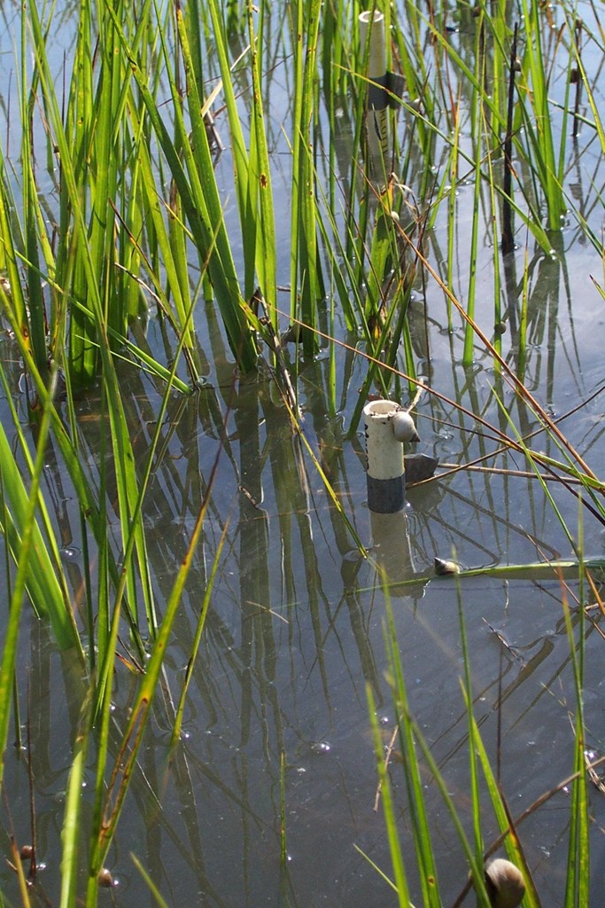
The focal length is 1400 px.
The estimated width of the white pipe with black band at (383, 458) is 28 mm.
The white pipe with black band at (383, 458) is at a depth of 1110 mm.
